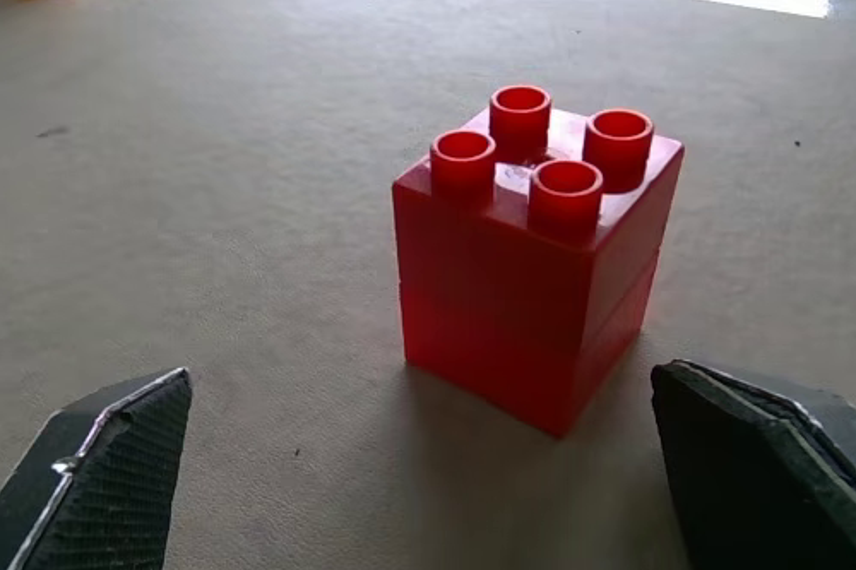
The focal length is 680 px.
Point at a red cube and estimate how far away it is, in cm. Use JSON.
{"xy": [540, 257], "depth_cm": 8.9}
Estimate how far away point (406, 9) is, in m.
0.24
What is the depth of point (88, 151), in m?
0.19
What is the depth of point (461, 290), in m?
0.10
